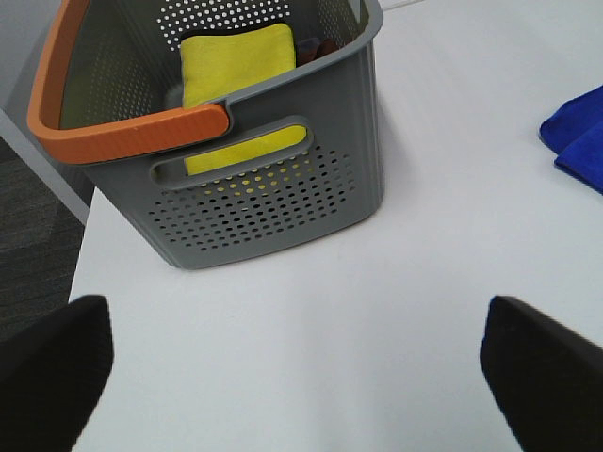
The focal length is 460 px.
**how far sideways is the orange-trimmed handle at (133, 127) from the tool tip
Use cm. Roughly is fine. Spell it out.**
left by ten centimetres

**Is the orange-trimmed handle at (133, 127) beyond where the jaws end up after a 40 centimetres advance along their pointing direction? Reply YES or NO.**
NO

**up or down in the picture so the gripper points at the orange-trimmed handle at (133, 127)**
up

